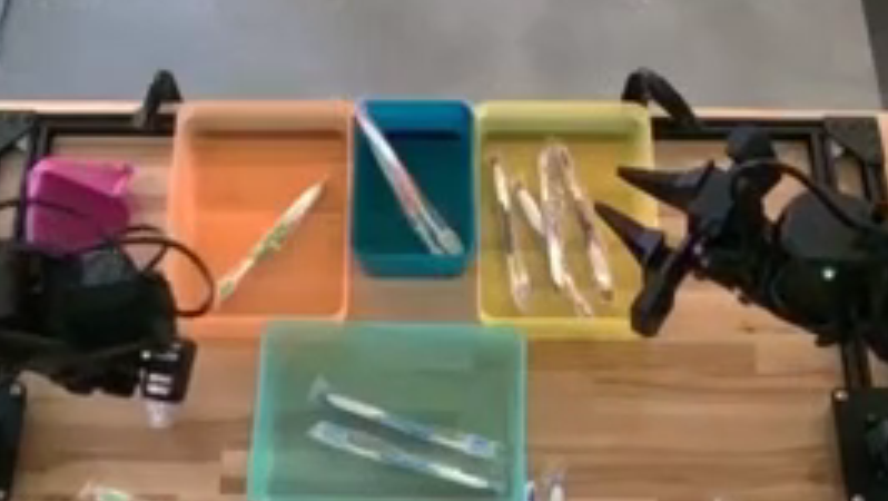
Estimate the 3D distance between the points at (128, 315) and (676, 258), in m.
0.422
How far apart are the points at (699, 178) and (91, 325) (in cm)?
48.2
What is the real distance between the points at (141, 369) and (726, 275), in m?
0.480
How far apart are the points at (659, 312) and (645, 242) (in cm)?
6.1
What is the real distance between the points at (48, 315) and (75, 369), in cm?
9.1
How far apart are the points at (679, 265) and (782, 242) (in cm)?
8.0
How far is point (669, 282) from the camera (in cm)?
81.8
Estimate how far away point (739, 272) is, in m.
0.815
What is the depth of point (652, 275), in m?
0.821
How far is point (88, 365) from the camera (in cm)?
86.5
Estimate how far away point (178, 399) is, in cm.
88.6
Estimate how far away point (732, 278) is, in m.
0.827
